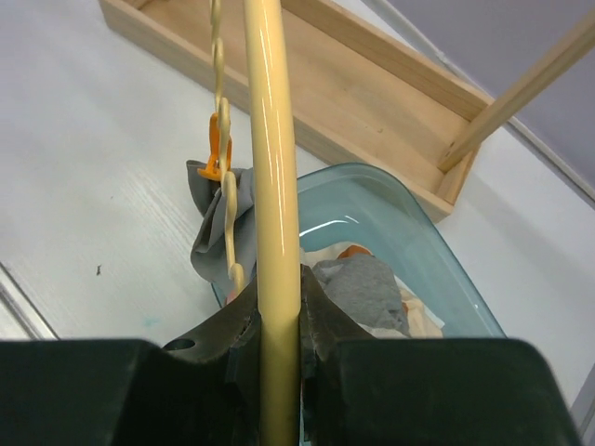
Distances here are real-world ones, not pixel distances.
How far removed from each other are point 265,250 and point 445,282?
1.225ft

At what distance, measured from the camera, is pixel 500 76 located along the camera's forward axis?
63.4 centimetres

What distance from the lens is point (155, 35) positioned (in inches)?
19.82

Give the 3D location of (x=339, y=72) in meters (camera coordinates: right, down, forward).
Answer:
(0.066, -0.248, 0.594)

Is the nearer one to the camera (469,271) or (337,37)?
(469,271)

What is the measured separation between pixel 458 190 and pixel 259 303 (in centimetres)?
46.8

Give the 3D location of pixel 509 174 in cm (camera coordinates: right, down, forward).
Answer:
(34.2, -8.4, 59.4)

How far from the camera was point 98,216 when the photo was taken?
0.443 meters

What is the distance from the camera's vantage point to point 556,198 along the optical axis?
0.596 metres

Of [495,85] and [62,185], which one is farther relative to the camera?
[495,85]

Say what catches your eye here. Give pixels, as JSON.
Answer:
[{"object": "hanger", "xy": [274, 186]}]

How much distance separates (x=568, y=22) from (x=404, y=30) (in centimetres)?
26.1

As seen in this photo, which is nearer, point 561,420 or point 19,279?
point 561,420

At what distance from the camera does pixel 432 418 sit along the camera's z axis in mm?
30

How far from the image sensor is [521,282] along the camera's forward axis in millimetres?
526

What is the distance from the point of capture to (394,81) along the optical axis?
2.004ft

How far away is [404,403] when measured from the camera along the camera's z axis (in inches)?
1.20

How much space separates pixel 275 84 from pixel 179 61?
1.623 feet
